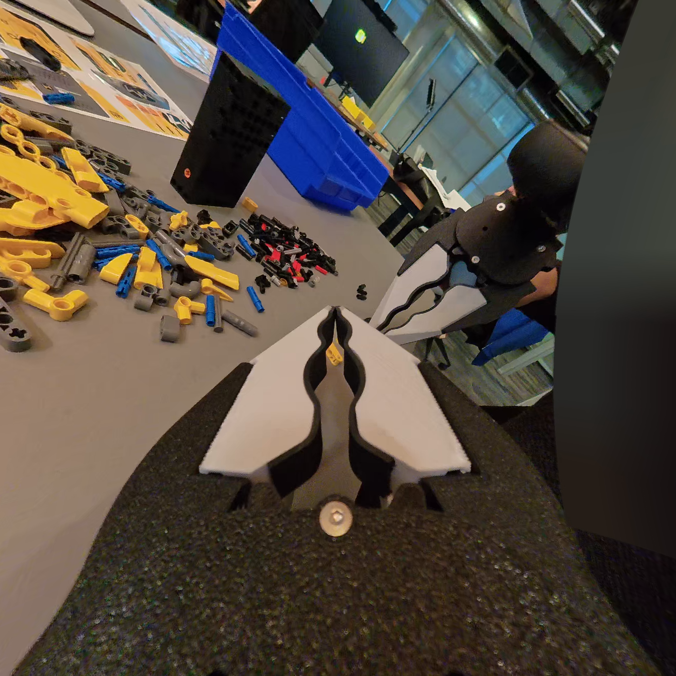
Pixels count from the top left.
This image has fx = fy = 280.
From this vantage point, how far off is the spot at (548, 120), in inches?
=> The spot at (548, 120) sits about 5.5 inches away.
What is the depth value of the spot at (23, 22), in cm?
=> Its depth is about 23.7 centimeters.
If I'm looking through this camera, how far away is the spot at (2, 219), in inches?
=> Maybe 4.9 inches.
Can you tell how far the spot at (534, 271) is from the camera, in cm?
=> Roughly 20.7 centimeters.
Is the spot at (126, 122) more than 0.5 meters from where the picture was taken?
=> no
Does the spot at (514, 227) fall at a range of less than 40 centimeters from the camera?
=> yes
